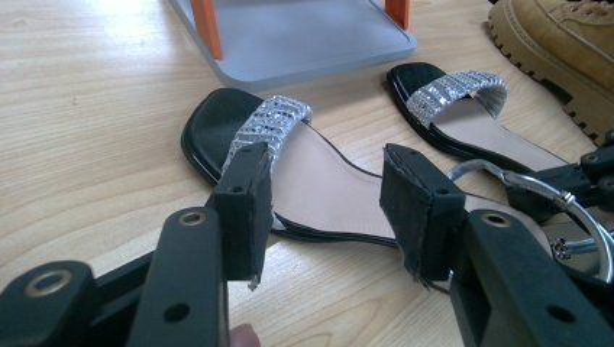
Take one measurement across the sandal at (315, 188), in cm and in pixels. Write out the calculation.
Actual size ≈ 15.8 cm
Opposite edges: (203, 102), (391, 246)
Apparent size = √((391 − 203)² + (246 − 102)²) = 237 px
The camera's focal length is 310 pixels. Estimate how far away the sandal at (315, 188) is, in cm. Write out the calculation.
Distance from the camera = focal length × actual size / apparent size = 310 × 15.8 / 237 = 20.7 cm
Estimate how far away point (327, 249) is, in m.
0.202
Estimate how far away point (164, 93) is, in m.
0.235
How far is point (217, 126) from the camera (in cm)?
20.9
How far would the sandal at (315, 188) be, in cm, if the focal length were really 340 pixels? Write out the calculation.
Distance from the camera = focal length × actual size / apparent size = 340 × 15.8 / 237 = 22.7 cm
